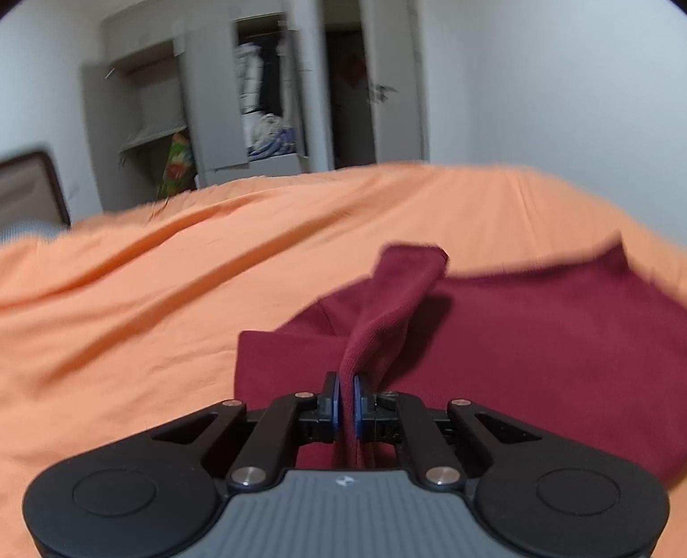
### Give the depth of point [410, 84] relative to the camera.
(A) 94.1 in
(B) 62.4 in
A

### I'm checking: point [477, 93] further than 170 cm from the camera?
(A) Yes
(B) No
A

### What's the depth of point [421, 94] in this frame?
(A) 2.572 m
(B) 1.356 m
A

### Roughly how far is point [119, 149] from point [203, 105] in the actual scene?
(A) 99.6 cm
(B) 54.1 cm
A

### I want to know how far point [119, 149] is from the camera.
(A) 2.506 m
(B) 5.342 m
A

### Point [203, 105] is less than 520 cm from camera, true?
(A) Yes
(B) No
A

